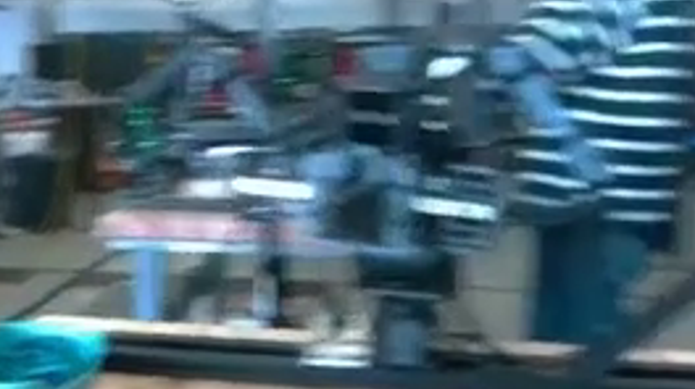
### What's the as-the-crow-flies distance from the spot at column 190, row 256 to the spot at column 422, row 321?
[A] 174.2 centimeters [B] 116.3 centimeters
[B]

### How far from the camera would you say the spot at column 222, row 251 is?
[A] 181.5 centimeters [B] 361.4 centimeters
[A]

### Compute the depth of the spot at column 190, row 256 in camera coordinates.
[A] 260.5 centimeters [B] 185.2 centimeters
[B]

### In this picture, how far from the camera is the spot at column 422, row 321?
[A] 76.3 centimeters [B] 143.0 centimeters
[A]

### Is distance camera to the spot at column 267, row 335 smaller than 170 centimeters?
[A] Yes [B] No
[A]

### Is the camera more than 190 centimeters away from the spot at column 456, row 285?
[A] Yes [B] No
[B]

